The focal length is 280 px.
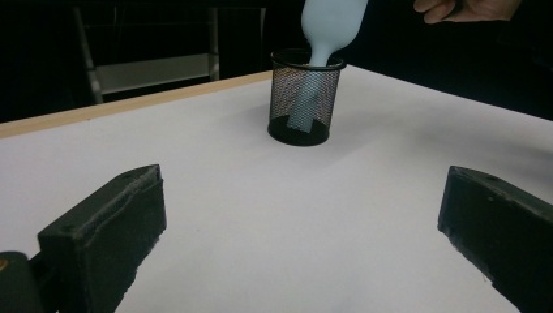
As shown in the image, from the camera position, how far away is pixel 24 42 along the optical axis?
1.128 m

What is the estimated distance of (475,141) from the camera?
416mm

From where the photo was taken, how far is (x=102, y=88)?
1564 mm

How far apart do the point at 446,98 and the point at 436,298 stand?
497 millimetres

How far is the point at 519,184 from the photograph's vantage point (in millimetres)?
329

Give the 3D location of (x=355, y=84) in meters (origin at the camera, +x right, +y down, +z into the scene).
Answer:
(0.167, -0.154, 0.600)

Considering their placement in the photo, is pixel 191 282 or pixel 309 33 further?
pixel 309 33

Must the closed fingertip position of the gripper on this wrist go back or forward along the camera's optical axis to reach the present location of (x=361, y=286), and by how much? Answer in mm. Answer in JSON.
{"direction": "forward", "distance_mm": 85}

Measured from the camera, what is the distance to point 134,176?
7.9cm

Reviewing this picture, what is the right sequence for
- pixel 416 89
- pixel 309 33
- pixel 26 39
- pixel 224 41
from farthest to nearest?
pixel 224 41 > pixel 26 39 > pixel 416 89 > pixel 309 33

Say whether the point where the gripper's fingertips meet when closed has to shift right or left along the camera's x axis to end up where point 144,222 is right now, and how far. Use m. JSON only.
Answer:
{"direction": "left", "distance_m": 0.046}

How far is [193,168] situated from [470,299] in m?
0.260

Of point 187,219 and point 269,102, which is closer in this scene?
point 187,219

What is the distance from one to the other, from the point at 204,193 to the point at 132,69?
1664 millimetres

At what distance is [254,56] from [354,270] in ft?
7.068

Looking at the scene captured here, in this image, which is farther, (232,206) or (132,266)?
(232,206)

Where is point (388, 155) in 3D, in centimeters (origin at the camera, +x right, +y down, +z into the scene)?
(14.1, -0.1, 35.7)

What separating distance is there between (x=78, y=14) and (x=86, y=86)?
34.1cm

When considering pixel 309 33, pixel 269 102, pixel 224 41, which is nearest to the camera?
pixel 309 33

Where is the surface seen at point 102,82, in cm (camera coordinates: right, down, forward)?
(-96.2, -40.8, 155.3)

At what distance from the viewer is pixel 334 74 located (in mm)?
316

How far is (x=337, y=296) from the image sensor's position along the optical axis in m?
0.191

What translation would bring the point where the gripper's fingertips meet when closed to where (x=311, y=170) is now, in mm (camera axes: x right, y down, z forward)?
(29, 8, 202)

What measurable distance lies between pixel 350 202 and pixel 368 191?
31 millimetres

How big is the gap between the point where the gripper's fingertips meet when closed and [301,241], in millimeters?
130

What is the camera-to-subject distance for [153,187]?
0.084 meters

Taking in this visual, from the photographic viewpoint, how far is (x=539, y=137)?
444mm
